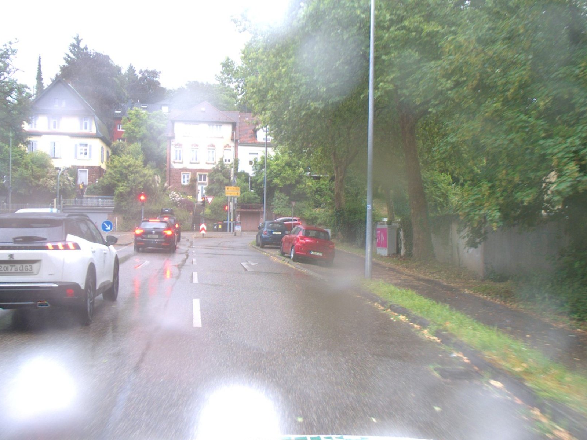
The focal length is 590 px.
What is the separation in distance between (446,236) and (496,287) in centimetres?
712

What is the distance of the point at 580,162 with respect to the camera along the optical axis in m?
12.6

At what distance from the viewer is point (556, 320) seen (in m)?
14.0

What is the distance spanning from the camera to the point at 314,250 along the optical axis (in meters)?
23.8

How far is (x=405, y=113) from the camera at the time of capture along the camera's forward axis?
83.8 feet

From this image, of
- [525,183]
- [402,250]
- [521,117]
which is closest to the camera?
[521,117]

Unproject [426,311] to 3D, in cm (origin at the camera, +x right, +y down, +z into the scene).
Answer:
(221, 146, 988)

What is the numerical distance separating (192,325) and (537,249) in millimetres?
17805

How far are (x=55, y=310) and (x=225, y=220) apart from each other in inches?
2475

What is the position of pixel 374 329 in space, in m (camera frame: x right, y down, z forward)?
(1.23, 1.58, 8.99)

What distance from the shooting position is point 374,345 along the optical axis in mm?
7693

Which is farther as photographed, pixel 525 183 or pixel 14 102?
pixel 14 102

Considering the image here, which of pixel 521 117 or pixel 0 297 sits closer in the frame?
pixel 0 297

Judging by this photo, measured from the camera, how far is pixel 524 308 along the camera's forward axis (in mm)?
15524

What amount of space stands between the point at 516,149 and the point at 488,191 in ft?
12.4

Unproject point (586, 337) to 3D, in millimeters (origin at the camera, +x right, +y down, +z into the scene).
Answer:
(6071, 2335, 12319)

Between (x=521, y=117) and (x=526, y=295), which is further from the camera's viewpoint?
(x=526, y=295)

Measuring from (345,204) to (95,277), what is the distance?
33.2m

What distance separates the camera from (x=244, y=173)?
77624 mm

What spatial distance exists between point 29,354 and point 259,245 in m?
28.5

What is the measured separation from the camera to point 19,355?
23.9 ft

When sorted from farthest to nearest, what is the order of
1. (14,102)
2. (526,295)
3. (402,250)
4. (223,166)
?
(223,166) > (14,102) > (402,250) > (526,295)

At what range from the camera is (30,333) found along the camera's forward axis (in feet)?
24.4
